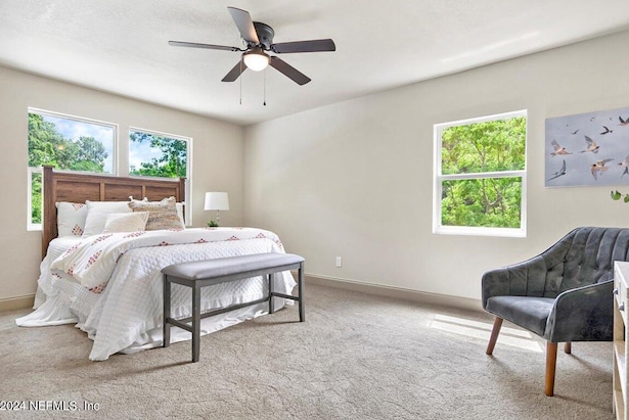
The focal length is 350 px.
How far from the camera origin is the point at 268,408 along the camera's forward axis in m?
1.77

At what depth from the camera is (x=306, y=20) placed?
258 cm

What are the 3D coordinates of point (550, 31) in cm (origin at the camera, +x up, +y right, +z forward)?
(138, 182, 269)

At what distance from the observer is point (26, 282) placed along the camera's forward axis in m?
3.57

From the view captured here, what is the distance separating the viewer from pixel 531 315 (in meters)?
1.96

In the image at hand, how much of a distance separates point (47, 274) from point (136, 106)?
222cm

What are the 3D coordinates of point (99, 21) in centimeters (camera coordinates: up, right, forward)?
(139, -159, 258)

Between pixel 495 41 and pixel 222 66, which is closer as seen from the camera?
pixel 495 41

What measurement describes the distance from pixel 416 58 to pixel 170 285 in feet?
9.32

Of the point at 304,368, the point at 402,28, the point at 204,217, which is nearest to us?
the point at 304,368

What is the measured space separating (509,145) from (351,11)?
2001 mm

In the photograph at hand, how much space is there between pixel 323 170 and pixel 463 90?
1.95 m

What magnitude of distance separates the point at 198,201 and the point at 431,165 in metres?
3.29

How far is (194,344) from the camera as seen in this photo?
2.29 metres

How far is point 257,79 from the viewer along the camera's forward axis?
3.70m

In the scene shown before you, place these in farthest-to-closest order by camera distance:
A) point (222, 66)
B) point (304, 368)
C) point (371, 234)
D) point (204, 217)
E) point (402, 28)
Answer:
1. point (204, 217)
2. point (371, 234)
3. point (222, 66)
4. point (402, 28)
5. point (304, 368)

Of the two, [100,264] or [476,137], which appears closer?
[100,264]

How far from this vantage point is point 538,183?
10.1ft

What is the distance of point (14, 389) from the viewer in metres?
1.92

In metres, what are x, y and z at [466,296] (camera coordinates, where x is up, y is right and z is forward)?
(-0.86, 1.51, 3.49)

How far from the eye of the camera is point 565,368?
7.32 ft

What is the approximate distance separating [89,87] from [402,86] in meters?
3.54
